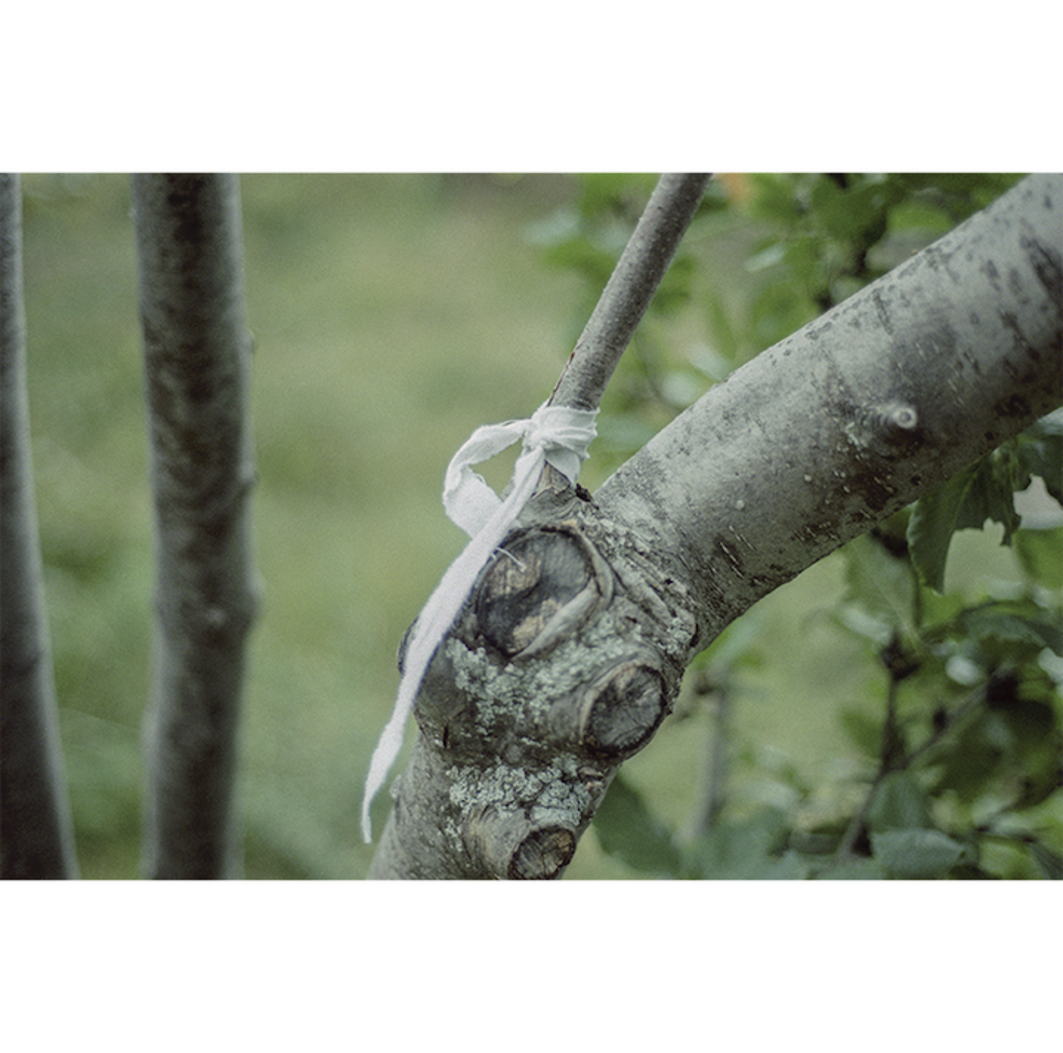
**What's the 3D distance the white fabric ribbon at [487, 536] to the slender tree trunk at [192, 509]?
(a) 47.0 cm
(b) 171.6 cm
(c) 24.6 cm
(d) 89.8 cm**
(c) 24.6 cm

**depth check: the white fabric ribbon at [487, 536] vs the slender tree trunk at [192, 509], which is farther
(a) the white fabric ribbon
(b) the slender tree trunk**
(b) the slender tree trunk

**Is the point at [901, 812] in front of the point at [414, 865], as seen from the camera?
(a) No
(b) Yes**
(a) No

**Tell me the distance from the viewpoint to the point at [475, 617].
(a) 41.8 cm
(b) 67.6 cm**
(a) 41.8 cm

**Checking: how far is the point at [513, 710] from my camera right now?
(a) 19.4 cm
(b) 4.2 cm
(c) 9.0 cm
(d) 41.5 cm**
(d) 41.5 cm

